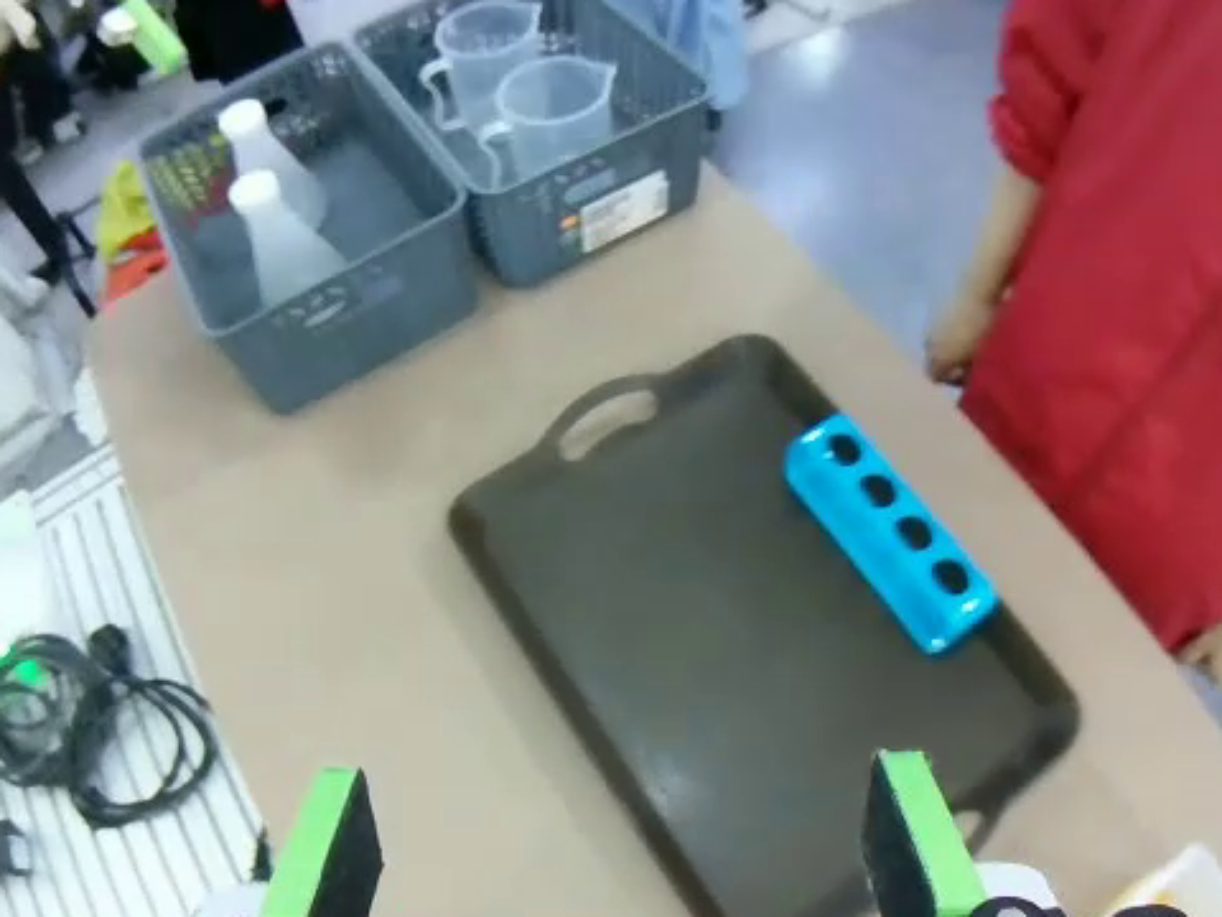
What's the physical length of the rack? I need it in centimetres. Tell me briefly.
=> Roughly 17.4 centimetres at its longest.
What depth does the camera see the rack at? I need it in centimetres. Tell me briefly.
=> 58.0 centimetres or so.
